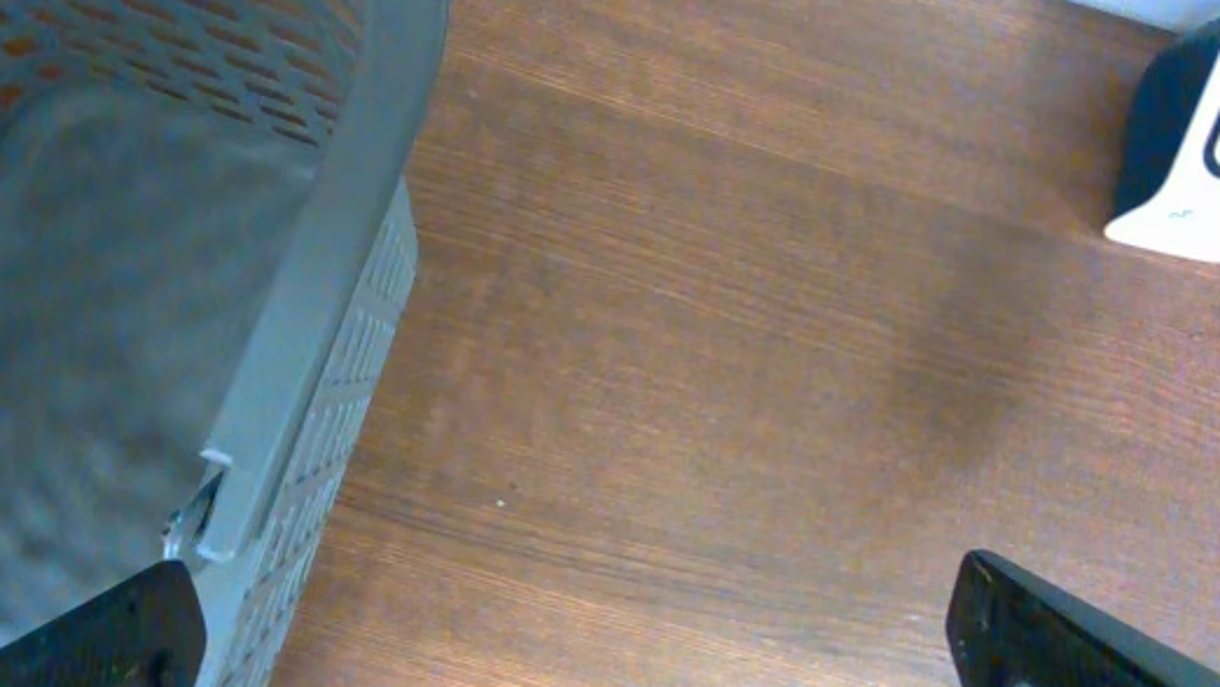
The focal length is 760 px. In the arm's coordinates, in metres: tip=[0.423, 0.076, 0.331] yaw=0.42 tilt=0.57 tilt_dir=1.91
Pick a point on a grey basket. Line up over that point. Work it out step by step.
Grey basket: pixel (335, 237)
Going straight down, the gripper lands at: (552, 456)
Gap right in the picture ≈ -0.049 m
Gap up in the picture ≈ 0.060 m
Picture right, in the arm's axes = (cos(yaw), sin(yaw)) = (cos(0.42), sin(0.42)) = (0.913, 0.408)
Picture up, in the arm's axes = (-sin(yaw), cos(yaw)) = (-0.408, 0.913)
Move = gap right * picture right + gap up * picture up = -0.049 * (0.913, 0.408) + 0.060 * (-0.408, 0.913) = (-0.069, 0.035) m
Target = tip + move = (0.423, 0.076) + (-0.069, 0.035) = (0.354, 0.111) m
Length of the move = sqrt((-0.069)^2 + 0.035^2) = 0.077 m
Lined up already (within 0.02 m)? 0.077 >= 0.02, so no
